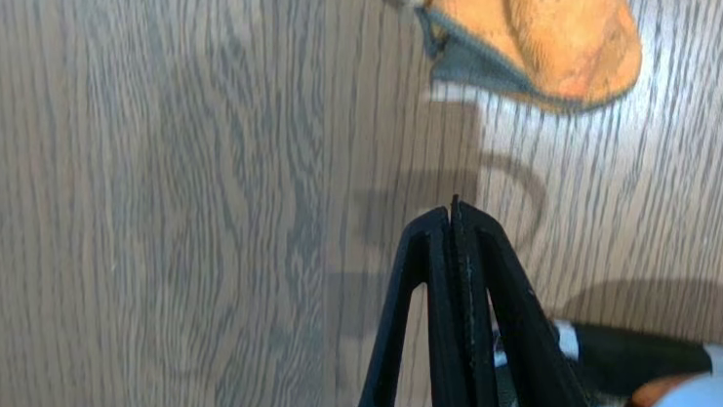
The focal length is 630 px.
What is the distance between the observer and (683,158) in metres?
0.316

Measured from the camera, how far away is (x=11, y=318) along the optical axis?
0.392 meters

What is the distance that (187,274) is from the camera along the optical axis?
1.206ft

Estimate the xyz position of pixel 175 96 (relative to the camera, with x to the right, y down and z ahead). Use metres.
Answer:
(-0.098, -0.056, 0.345)

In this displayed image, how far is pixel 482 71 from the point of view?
28.6 centimetres

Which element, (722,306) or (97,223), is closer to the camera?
(722,306)

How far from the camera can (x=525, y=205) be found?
331 millimetres

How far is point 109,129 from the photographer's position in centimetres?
35.4

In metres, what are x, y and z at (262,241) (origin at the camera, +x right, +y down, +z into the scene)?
(-0.055, 0.022, 0.356)

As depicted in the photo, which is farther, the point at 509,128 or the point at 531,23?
the point at 509,128

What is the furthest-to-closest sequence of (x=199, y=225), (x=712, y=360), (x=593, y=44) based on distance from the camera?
1. (x=199, y=225)
2. (x=712, y=360)
3. (x=593, y=44)

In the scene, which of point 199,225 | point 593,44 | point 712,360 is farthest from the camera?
point 199,225

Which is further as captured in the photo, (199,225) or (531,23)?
(199,225)

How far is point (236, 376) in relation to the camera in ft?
1.244

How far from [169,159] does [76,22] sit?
8.3 centimetres

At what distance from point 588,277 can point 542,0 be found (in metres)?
0.156

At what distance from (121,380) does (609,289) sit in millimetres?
297

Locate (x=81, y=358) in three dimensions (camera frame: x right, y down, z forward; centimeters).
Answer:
(-17.3, 9.6, 39.2)

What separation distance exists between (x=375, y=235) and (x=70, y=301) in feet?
0.623

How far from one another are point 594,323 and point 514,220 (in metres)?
0.073

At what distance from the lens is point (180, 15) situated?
1.098 ft

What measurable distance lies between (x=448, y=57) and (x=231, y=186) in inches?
5.41

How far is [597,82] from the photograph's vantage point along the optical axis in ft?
0.936
